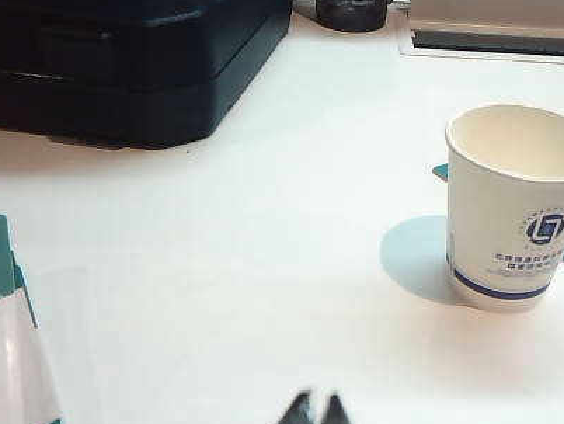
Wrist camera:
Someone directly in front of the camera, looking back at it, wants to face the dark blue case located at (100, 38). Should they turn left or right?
right
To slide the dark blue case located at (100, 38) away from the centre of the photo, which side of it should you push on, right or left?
right
